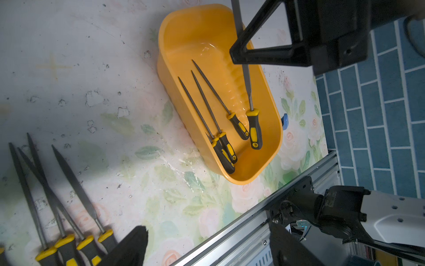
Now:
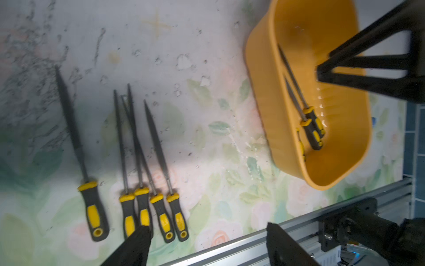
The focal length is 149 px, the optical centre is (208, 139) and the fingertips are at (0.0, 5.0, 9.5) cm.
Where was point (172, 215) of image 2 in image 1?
[107, 253]
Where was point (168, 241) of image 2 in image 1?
out of view
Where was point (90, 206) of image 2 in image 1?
out of view
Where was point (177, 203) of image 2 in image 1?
[112, 239]
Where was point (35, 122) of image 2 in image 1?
out of view
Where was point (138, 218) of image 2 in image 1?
out of view
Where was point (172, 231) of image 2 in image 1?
out of view
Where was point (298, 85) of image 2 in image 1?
[219, 95]
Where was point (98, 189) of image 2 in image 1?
[7, 254]
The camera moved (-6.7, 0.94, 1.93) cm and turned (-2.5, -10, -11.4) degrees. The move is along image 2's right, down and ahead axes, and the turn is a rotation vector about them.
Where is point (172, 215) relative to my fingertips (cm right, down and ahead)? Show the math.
In image 1: (107, 253)
Lens distortion: small
Without the rotation = (107, 253) rotated by (2.5, 10, 11.4) degrees = (127, 216)
Shift in x = 127 - 172 = -45 px
Pixels from centre = 127 - 208 = -81 px
Depth = (focal length × move right - pixels from centre × move ahead) / shift = (149 × (-6.7) - (-81) × 1.93) / (-45) = (-998.3 - (-156.33)) / (-45) = -841.97 / (-45) = 18.7 cm
Right of the camera ≈ -4.5 cm
Down from the camera ≈ 8.8 cm
From the fingertips = (right, down, depth) - fingertips = (-4.5, 8.8, 18.7) - (0.0, 5.0, 9.5) = (-4.5, 3.8, 9.2) cm
If I closed now, would that point be between the fingertips? no
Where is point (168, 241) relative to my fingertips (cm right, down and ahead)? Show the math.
In image 1: out of view, so can't triangulate
Depth by eye ≈ 18.6 cm
Right of the camera ≈ -5.0 cm
Down from the camera ≈ 11.9 cm
From the fingertips = (right, down, depth) - fingertips = (-5.0, 11.9, 18.6) - (0.0, 5.0, 9.5) = (-5.0, 6.9, 9.1) cm
If I closed now, would that point be between the fingertips? no
